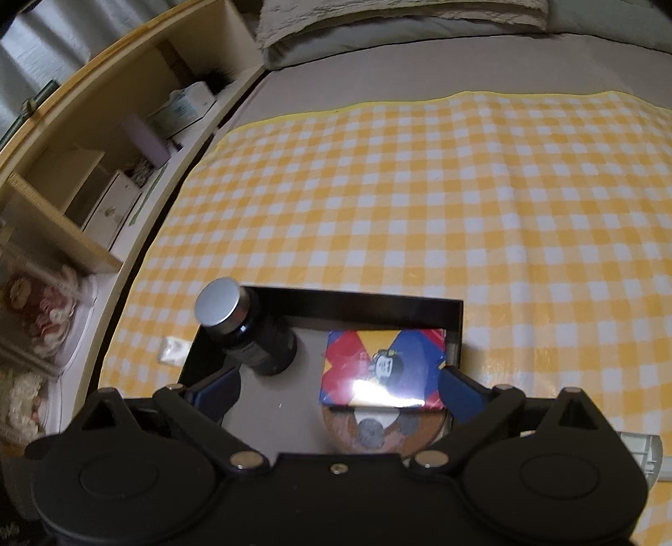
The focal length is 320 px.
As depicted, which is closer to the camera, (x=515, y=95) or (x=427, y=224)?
(x=427, y=224)

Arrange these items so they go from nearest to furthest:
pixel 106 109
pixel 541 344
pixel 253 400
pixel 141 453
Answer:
pixel 141 453 → pixel 541 344 → pixel 253 400 → pixel 106 109

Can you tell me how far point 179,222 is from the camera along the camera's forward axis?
0.460 m

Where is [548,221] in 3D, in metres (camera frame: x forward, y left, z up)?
(0.259, -0.212, 0.055)

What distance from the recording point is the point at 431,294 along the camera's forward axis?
272mm

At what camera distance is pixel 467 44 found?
521mm

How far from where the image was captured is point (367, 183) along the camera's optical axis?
374 millimetres

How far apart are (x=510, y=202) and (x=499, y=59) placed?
1.343ft

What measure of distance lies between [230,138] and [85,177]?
0.294 metres

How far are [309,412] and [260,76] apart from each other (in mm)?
850

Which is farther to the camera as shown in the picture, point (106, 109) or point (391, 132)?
point (106, 109)

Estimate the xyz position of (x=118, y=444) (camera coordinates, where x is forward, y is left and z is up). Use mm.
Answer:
(50, 49, -37)

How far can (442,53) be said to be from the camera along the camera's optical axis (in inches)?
20.62

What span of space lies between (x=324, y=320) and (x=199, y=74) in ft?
3.213

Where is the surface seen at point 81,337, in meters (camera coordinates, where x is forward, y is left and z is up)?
(0.388, 0.428, -0.100)

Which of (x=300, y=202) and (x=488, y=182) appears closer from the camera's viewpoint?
(x=488, y=182)

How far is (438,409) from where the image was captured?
0.636ft

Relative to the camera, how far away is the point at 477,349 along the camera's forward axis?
0.754 feet

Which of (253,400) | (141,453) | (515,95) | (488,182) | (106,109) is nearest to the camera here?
(141,453)

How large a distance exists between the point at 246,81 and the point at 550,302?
82.1 cm

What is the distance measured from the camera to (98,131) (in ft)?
1.775

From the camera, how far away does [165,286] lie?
1.279ft

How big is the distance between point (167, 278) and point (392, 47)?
27.58 inches
